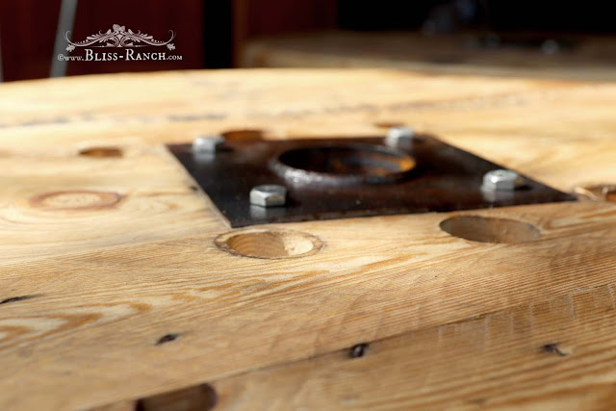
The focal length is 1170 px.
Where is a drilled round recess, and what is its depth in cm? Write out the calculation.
Pixel: (344, 164)
Opposite edges: (272, 165), (415, 164)
Span in pixels = sqrt((415 - 272)^2 + (165 - 164)^2) = 143 px
Physical span ≈ 7.4 cm
Distance = focal length * physical span / span in pixels = 1170 * 7.4 / 143 = 60.5 cm
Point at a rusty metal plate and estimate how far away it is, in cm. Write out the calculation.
Pixel: (350, 178)
Opposite edges: (192, 175), (573, 198)
Span in pixels = sqrt((573 - 192)^2 + (198 - 175)^2) = 382 px
Physical span ≈ 18.0 cm
Distance = focal length * physical span / span in pixels = 1170 * 18.0 / 382 = 55.1 cm
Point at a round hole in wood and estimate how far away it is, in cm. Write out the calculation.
Pixel: (269, 244)
Opposite edges: (215, 243), (321, 244)
Span in pixels = sqrt((321 - 215)^2 + (244 - 243)^2) = 106 px
Physical span ≈ 4.3 cm
Distance = focal length * physical span / span in pixels = 1170 * 4.3 / 106 = 47.5 cm
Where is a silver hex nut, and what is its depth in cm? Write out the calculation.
Pixel: (501, 181)
Opposite edges: (483, 181), (525, 180)
Span in pixels = sqrt((525 - 483)^2 + (181 - 180)^2) = 42 px
Physical span ≈ 1.9 cm
Distance = focal length * physical span / span in pixels = 1170 * 1.9 / 42 = 52.9 cm
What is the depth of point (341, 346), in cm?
39.1
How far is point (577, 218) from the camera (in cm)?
50.4
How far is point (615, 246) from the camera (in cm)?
47.1
